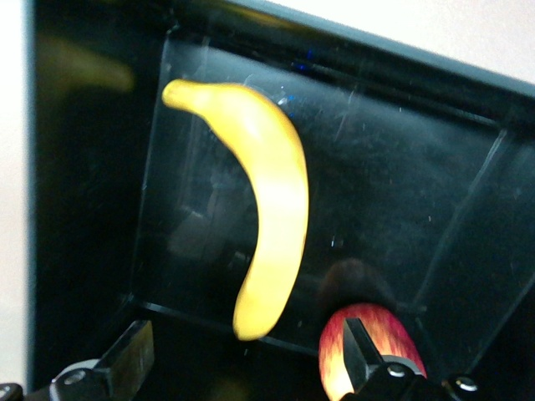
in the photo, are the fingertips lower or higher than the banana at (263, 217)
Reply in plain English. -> The fingertips are lower in the photo.
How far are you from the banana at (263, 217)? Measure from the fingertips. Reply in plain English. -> The banana at (263, 217) is located 64 millimeters from the end effector's fingertips.
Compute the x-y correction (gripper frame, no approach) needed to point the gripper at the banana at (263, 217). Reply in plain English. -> To line the gripper up with the banana at (263, 217) in its own frame, it should move 6 millimeters to the right and 51 millimeters up.
